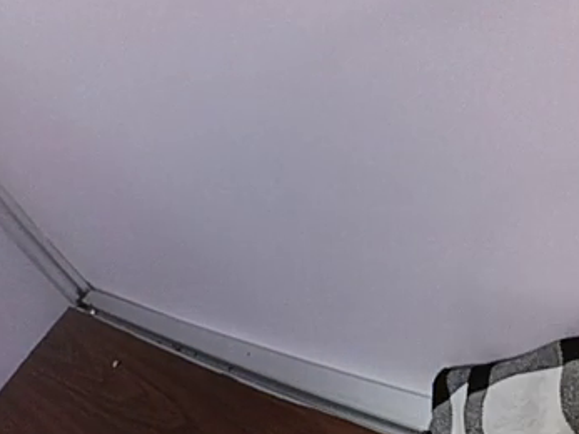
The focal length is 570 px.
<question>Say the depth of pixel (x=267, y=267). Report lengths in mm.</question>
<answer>about 307 millimeters</answer>
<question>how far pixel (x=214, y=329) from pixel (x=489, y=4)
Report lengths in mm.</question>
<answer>about 375 millimeters</answer>
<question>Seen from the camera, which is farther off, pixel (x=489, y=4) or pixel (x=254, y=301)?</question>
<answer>pixel (x=254, y=301)</answer>
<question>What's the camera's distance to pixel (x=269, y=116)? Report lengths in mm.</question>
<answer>about 214 millimeters</answer>
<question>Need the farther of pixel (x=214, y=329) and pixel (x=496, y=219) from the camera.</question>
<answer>pixel (x=214, y=329)</answer>
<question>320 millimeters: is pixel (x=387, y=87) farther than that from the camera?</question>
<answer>no</answer>
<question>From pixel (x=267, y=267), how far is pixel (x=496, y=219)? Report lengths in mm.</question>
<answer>about 158 millimeters</answer>
